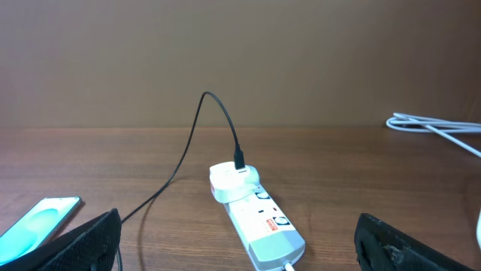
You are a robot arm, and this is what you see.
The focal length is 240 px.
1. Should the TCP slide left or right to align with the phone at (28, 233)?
Left.
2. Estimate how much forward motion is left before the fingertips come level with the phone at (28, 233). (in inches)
Roughly 6.6 inches.
